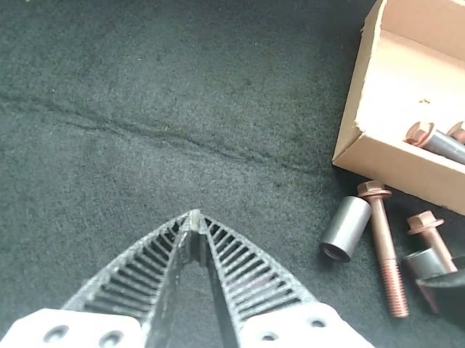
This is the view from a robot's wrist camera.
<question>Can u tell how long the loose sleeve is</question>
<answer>3.8 centimeters</answer>
